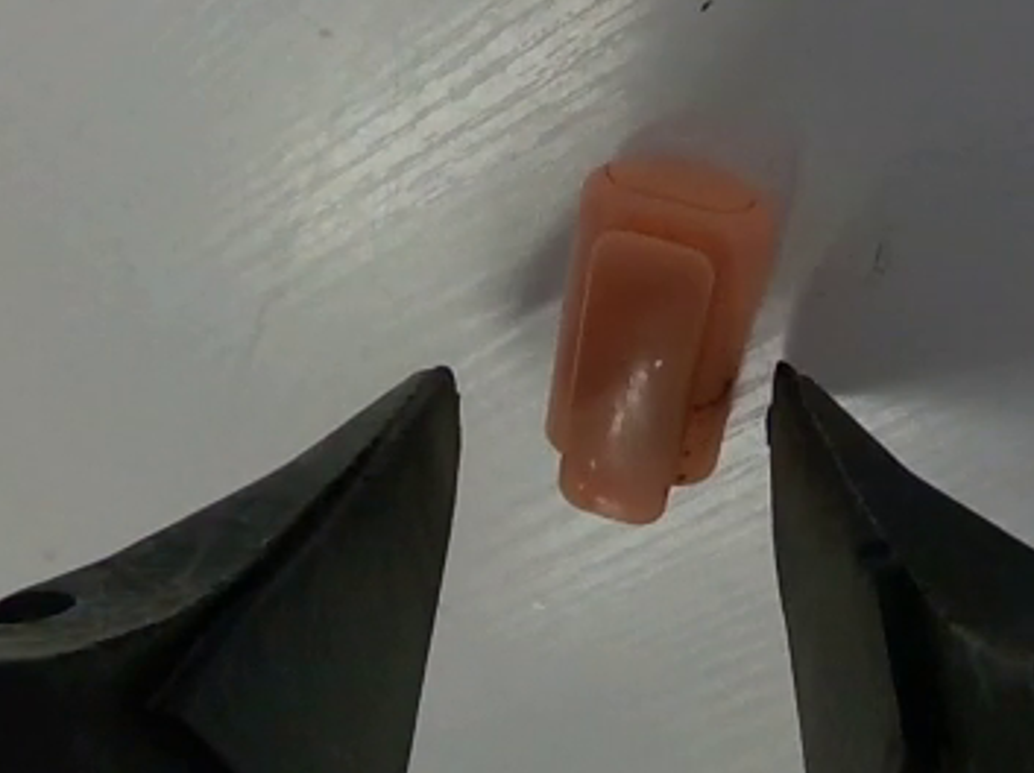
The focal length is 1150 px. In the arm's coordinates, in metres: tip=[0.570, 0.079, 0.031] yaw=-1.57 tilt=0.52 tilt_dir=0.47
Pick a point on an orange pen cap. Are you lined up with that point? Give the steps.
Orange pen cap: at (675, 238)
Spot straight below the gripper: (609, 403)
Gap right in the picture ≈ 0.009 m
Gap up in the picture ≈ 0.023 m
Picture right, in the arm's axes = (cos(yaw), sin(yaw)) = (cos(-1.57), sin(-1.57)) = (0.001, -1.000)
Picture up, in the arm's axes = (-sin(yaw), cos(yaw)) = (1.000, 0.001)
Move = gap right × picture right + gap up × picture up = 0.009 × (0.001, -1.000) + 0.023 × (1.000, 0.001) = (0.023, -0.009) m
New position = tip + move = (0.570, 0.079) + (0.023, -0.009) = (0.593, 0.070) m
Distance to move = √(0.023² + (-0.009)²) = 0.025 m
Lined up (within 0.02 m)? 0.025 ≥ 0.02, so no
